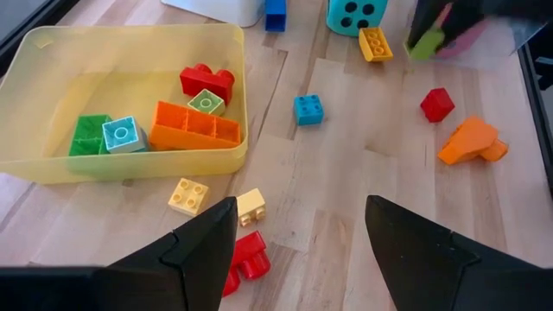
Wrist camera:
left or right for the pale yellow block at (188, 198)
=> Left.
Exercise: find the lateral displacement from the fingertips to the yellow bin at (89, 70). Report lengths in mm.
=> Left 274 mm.
gripper pushed 70 mm where it points... still short of the pale yellow block at (188, 198)?
=> Yes.
The gripper must shift which way to line up with the blue block at (308, 107), left or right?
=> Right.
In this image, is the red block at (436, 104) less than 800 mm from the tips of the fingers?
=> Yes.
Teleop check — nudging the hand 500 mm forward, would it still be short of the blue block at (308, 107)?
=> No.
Find the gripper-frame vertical offset from the pointing axis to the yellow bin at (89, 70). Report lengths in mm.
=> Up 39 mm.
How far ahead of the fingertips is the yellow bin at (89, 70), measured along the gripper's pointing direction, in mm?
=> About 306 mm.
